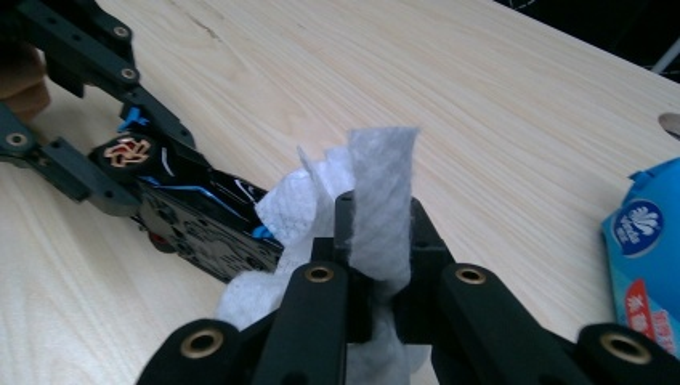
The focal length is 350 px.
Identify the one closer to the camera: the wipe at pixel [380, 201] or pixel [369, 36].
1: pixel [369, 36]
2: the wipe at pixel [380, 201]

2: the wipe at pixel [380, 201]

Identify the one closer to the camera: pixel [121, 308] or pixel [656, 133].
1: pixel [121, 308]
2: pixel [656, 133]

1: pixel [121, 308]

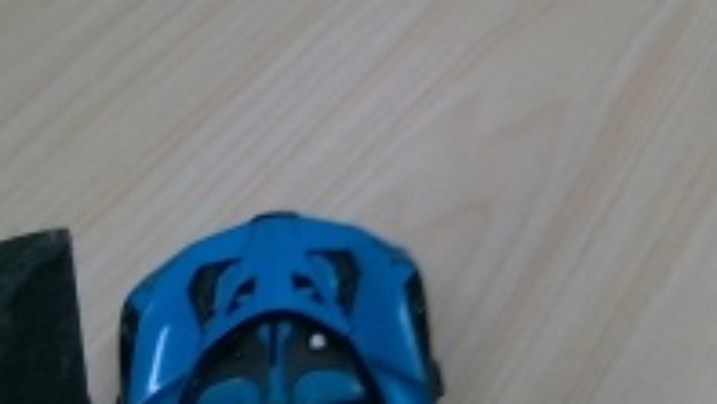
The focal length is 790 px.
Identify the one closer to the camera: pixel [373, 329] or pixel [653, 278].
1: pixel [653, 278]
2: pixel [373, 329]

2: pixel [373, 329]

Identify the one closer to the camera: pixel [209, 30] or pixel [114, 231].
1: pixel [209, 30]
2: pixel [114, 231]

2: pixel [114, 231]

